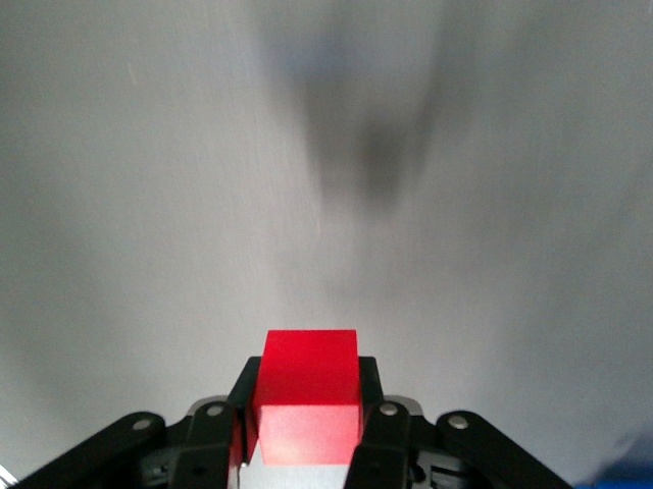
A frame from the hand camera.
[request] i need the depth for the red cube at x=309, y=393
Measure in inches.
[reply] 4.9
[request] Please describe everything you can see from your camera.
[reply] A red block sits between the two black fingers of my gripper at the bottom of the view. Behind it is a plain grey, slightly shiny surface with blurry dark shadows or reflections. There is also a bit of bright blue in the bottom right corner.
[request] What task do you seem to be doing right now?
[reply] I seem to be picking up or moving a red block with my gripper.
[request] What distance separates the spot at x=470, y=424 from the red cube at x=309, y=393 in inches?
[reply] 1.9
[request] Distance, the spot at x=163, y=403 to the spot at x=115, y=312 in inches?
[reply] 4.0
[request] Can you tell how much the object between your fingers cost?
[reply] No, I can't tell its price from a photo.
